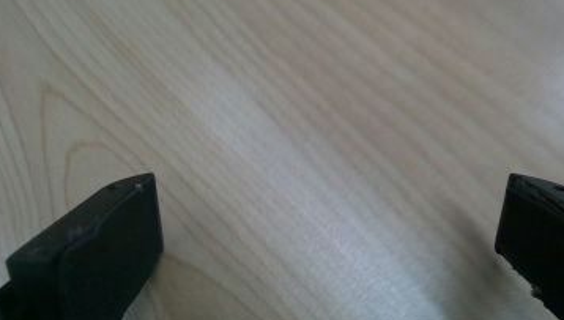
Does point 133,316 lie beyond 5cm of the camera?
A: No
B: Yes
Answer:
B
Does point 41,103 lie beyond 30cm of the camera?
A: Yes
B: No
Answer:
B
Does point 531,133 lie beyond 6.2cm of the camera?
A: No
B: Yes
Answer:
B
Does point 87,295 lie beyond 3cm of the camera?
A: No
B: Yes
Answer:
B
